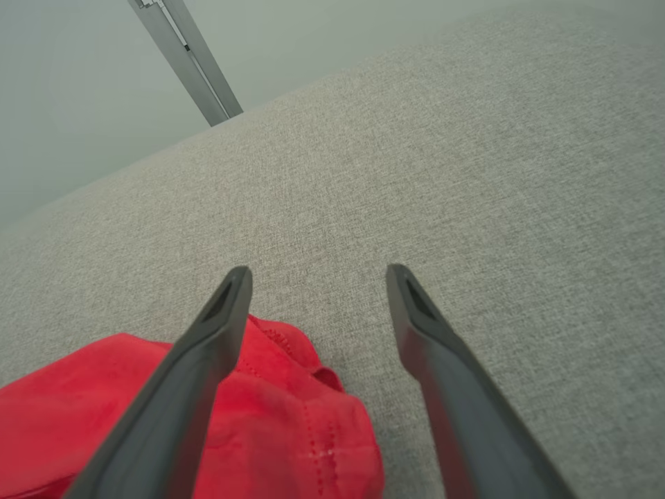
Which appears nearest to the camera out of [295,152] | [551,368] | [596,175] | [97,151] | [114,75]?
[551,368]

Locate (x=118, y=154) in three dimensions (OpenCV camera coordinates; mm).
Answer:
(-421, -187, 638)

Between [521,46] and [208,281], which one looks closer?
[208,281]

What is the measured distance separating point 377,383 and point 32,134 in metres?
0.766

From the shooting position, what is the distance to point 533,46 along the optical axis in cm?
25.8

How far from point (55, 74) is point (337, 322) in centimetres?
67.7

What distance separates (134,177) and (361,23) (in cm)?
46.8

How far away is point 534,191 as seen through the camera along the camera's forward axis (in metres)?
0.169

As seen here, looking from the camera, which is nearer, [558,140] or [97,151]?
[558,140]

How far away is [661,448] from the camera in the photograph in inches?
4.09

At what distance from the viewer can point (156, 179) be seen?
1.000 feet

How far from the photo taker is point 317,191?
0.214 meters

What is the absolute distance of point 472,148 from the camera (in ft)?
0.656

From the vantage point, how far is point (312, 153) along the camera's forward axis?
24.3cm

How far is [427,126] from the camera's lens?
0.225 m

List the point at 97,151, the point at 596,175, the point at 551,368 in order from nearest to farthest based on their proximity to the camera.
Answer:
1. the point at 551,368
2. the point at 596,175
3. the point at 97,151

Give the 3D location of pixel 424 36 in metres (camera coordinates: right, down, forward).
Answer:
(0.089, -0.207, 0.332)

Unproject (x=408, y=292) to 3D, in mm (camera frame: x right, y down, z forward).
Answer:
(20, 11, 92)

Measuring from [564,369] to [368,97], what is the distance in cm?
23.1

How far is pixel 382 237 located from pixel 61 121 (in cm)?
69.0

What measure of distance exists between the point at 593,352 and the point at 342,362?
9.0cm

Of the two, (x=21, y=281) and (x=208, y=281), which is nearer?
(x=208, y=281)

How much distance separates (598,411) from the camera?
113 mm
